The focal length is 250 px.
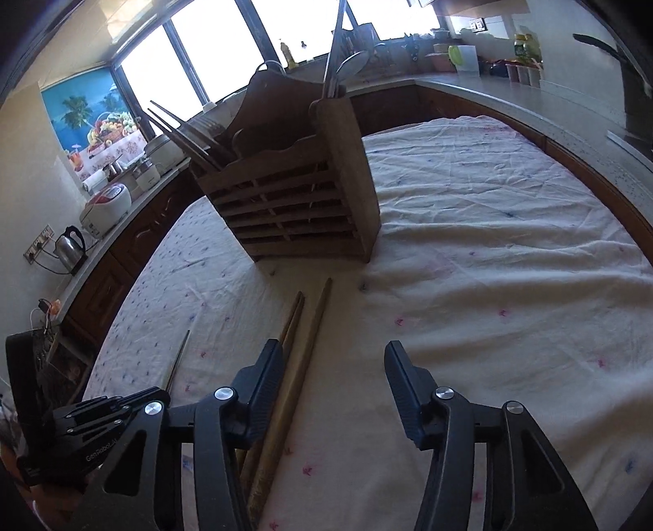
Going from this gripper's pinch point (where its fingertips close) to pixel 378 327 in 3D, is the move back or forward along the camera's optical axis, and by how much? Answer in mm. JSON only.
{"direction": "forward", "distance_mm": 43}

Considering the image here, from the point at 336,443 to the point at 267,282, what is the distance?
0.548 ft

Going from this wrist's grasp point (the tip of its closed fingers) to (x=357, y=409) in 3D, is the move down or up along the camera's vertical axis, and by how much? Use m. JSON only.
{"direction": "down", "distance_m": 0.041}

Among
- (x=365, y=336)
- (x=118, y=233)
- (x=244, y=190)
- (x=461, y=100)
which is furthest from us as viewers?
(x=118, y=233)

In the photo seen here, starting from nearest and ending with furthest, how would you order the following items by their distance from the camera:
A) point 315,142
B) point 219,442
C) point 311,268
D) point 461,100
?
point 219,442
point 315,142
point 311,268
point 461,100

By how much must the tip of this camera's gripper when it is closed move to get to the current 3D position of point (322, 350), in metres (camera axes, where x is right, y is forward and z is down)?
(-0.008, 0.045, 0.013)

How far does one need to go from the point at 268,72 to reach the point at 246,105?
0.04 meters

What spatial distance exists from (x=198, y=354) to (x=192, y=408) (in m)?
0.16

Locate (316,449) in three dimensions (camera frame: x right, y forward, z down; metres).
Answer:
(-0.010, 0.127, 0.101)

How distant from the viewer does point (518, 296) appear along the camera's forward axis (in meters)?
0.14

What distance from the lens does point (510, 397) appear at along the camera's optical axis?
0.346 feet

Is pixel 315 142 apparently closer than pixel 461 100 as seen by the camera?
Yes

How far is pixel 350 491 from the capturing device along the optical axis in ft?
0.34

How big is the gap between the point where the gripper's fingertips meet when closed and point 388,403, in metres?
0.05

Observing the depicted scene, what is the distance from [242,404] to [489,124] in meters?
0.56

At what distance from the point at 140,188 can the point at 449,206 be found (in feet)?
6.00

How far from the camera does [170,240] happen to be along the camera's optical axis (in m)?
0.46

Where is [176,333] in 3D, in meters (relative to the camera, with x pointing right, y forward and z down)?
(-0.176, 0.242, 0.060)

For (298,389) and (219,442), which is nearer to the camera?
(219,442)

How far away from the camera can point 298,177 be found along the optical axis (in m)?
0.17

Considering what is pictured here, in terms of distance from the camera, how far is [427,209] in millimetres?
239

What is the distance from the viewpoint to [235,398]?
7.4 cm

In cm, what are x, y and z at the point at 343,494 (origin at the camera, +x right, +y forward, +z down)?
(0.6, 10.2, 11.9)

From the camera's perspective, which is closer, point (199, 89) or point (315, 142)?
point (315, 142)

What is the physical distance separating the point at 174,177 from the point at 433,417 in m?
1.66

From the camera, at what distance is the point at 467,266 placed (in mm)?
178

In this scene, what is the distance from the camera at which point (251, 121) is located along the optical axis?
20.4 cm
